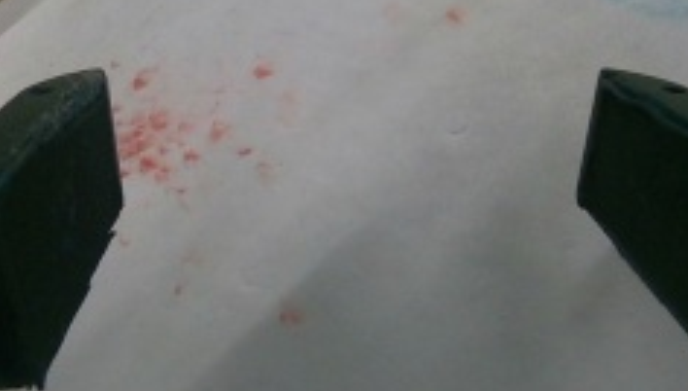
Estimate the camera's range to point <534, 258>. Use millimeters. Close to 116 millimeters.
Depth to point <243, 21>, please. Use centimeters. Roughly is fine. Estimated at 16 centimeters.
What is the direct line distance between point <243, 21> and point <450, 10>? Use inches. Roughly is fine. That's roughly 2 inches.
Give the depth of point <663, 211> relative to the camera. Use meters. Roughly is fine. Looks like 0.08 meters.
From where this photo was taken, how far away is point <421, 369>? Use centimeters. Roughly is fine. That's 11 centimeters.
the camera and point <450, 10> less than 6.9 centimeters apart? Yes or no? No
